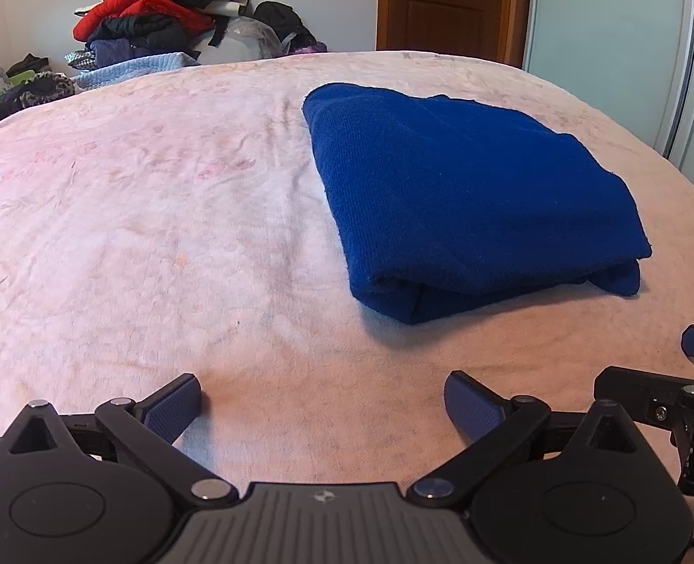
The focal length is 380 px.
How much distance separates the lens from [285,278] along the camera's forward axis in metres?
0.188

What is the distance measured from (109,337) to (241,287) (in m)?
0.072

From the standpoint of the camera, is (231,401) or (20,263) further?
(20,263)

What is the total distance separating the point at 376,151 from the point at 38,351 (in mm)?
211

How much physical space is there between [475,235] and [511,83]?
54.3 centimetres

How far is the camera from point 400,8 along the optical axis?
1.894 metres

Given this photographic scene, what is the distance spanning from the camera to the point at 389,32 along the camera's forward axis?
2000 millimetres

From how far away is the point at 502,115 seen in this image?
269mm

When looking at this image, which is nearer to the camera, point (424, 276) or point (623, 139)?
point (424, 276)

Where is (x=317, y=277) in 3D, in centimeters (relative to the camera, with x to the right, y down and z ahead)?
(-1.5, -0.2, 19.0)

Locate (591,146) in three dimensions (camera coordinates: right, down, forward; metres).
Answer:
(0.296, -0.162, 0.364)

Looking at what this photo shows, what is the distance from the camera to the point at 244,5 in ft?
5.618

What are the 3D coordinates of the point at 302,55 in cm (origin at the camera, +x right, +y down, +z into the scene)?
(-8.1, -44.1, 64.1)

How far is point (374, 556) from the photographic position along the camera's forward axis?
43 millimetres

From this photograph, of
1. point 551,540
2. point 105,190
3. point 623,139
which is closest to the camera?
point 551,540

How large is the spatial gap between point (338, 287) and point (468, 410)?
9.1cm

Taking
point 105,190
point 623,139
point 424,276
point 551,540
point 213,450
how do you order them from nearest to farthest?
point 551,540 → point 213,450 → point 424,276 → point 105,190 → point 623,139

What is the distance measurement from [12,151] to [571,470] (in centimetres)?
63.0

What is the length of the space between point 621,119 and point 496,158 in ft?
3.052

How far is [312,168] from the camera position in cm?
28.0

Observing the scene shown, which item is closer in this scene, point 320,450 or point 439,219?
point 320,450

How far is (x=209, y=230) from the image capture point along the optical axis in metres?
0.216

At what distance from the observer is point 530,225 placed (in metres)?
0.184
